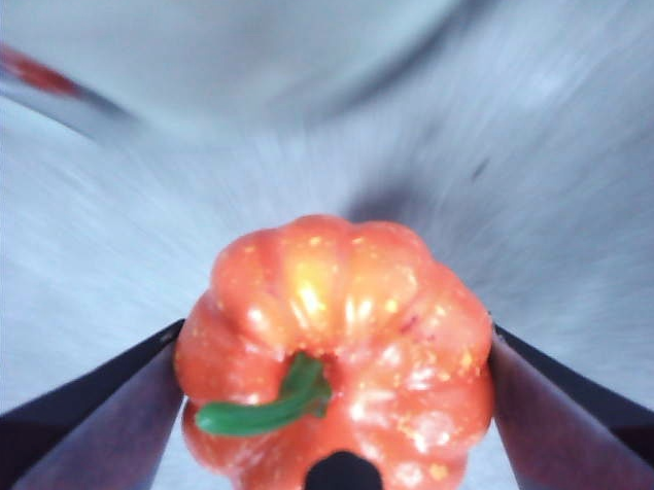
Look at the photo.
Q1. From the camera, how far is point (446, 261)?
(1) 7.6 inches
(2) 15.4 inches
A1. 1

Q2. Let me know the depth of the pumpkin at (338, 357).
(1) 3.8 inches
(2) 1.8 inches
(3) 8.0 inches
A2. 1

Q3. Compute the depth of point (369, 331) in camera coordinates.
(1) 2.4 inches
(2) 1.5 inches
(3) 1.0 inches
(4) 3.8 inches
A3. 4

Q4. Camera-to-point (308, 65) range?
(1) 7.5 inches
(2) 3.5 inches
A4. 1

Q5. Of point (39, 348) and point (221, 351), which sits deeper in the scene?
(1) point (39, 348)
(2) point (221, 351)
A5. 1

